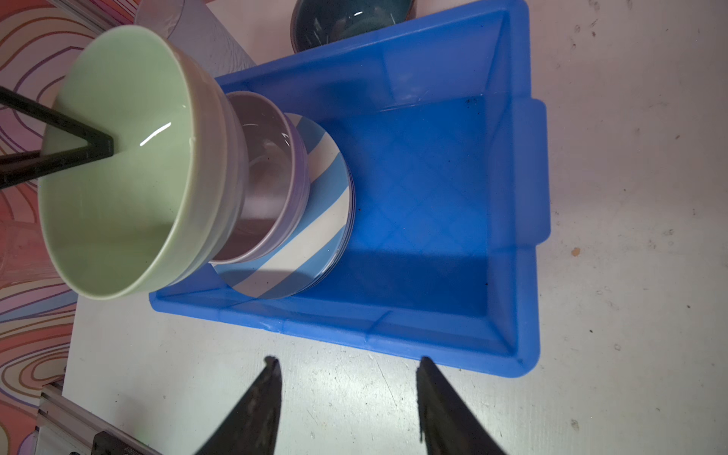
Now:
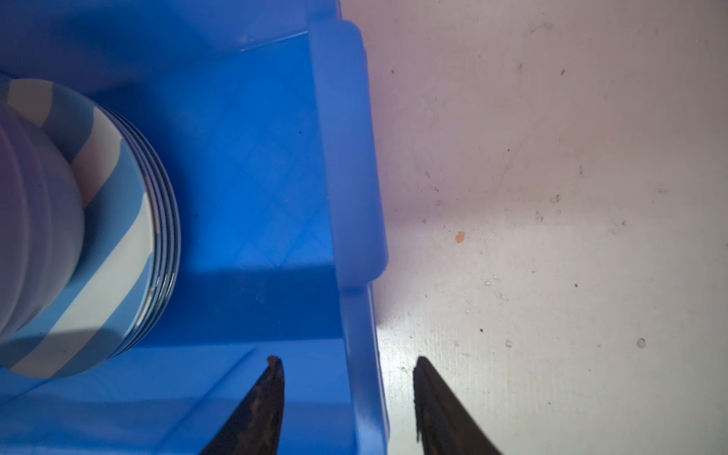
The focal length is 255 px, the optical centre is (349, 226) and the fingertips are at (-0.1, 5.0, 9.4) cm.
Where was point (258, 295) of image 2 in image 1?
[399, 272]
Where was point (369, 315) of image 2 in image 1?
[535, 268]
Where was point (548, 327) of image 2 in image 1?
[658, 339]
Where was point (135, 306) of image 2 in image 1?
[325, 259]
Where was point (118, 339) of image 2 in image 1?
[309, 279]
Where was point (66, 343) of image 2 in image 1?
[269, 278]
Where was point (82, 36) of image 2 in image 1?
[331, 92]
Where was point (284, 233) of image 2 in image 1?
[425, 229]
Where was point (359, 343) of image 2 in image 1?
[526, 281]
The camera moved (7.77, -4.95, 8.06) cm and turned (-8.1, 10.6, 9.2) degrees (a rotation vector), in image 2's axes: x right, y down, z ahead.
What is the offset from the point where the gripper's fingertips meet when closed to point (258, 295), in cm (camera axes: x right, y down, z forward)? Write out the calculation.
Match in image 1: (399, 272)
Lens distortion: small
Without the rotation = (399, 272) rotated by (8.1, -10.6, -9.2) degrees = (355, 230)
Disparity in x = 355 − 258 = 97 px
Pixels from centre = 355 − 349 = 6 px
Depth = (focal length × move right − pixels from centre × move ahead) / disparity = (255 × 7.77 − 6 × 8.06) / 97 = (1981.35 − 48.36) / 97 = 1932.99 / 97 = 19.9 cm
Right of the camera ≈ -7.1 cm
Down from the camera ≈ 5.1 cm
From the fingertips = (right, down, depth) − fingertips = (-7.1, 5.1, 19.9) − (-0.1, 5.0, 9.4) = (-7.0, 0.1, 10.5) cm
Between the fingers? no
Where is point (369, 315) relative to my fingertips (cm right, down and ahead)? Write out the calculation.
Match in image 1: (535, 268)
Lens distortion: small
Without the rotation = (535, 268) rotated by (8.1, -10.6, -9.2) degrees = (471, 206)
Disparity in y = 206 − 315 = -109 px
Pixels from centre = 206 − 226 = -20 px
Depth = (focal length × move down − pixels from centre × move ahead) / disparity = (255 × (-4.95) − (-20) × 8.06) / (-109) = (-1262.25 − (-161.2)) / (-109) = -1101.05 / (-109) = 10.1 cm
Right of the camera ≈ 0.8 cm
Down from the camera ≈ 3.3 cm
From the fingertips = (right, down, depth) − fingertips = (0.8, 3.3, 10.1) − (-0.1, 5.0, 9.4) = (0.9, -1.7, 0.7) cm
Between the fingers? maybe
